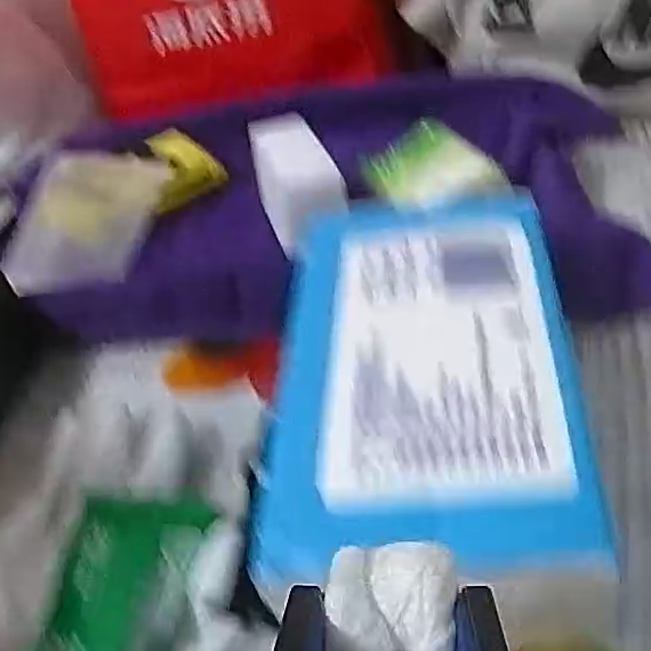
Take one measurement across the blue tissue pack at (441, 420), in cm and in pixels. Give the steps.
Physical size ≈ 8.5 cm
Edges: (272, 420), (584, 420)
Size in pixels = 584 − 272 = 312 px
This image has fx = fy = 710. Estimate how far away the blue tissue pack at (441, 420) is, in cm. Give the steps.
Depth = focal length × physical size ÷ size in pixels = 710 × 8.5 ÷ 312 = 19.3 cm
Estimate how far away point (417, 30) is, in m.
0.457
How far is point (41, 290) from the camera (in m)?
0.307
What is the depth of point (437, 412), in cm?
18.7
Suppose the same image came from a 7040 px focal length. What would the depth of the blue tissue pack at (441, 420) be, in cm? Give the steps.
Depth = focal length × physical size ÷ size in pixels = 7040 × 8.5 ÷ 312 = 191.8 cm
